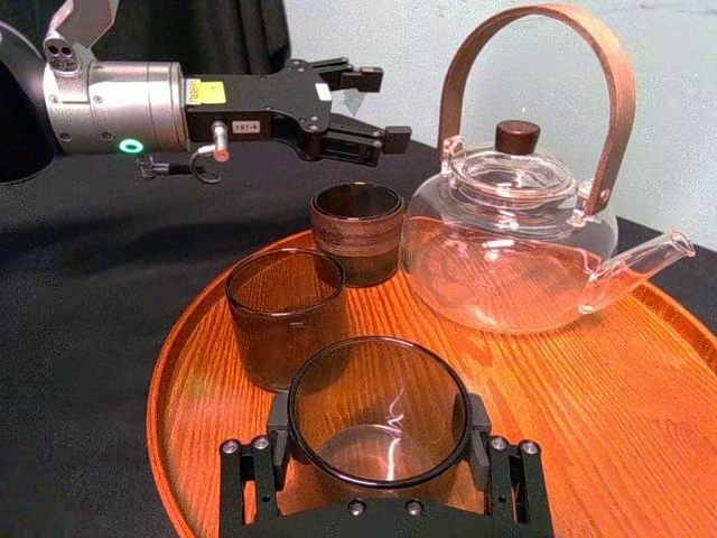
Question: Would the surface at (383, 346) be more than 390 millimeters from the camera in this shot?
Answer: No.

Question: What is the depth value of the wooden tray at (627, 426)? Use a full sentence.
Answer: From the lens, the wooden tray at (627, 426) is about 230 millimeters away.

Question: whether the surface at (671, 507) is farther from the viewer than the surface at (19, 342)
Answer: No.

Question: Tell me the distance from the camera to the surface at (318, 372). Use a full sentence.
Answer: The surface at (318, 372) sits 182 millimeters from the camera.

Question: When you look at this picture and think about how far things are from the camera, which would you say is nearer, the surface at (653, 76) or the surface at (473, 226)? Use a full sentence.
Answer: In the depth comparison of the surface at (653, 76) and the surface at (473, 226), the closer one is the surface at (473, 226).

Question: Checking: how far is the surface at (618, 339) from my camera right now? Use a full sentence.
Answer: From the look of it, the surface at (618, 339) is 286 millimeters from the camera.

